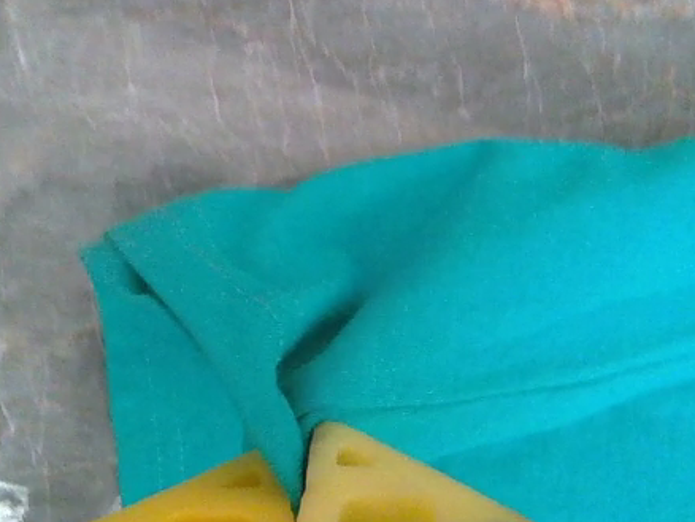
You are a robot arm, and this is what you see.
Let me know the depth of pixel [311, 270].

About 165 mm.

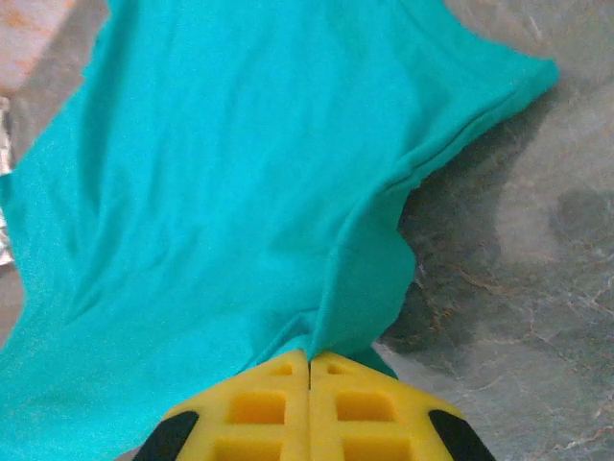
Let me know the depth of pixel [360, 400].

About 71 mm.

